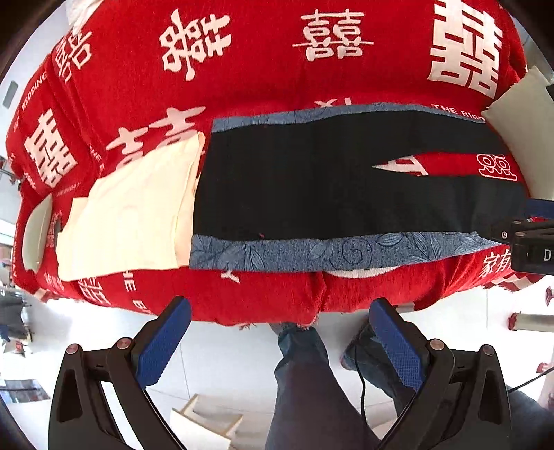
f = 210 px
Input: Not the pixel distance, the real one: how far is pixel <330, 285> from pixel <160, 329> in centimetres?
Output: 31.2 cm
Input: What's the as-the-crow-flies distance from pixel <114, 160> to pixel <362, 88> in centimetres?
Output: 79.6 cm
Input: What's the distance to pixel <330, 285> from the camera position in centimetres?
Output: 35.0 cm
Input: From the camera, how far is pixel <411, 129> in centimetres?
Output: 36.1 cm
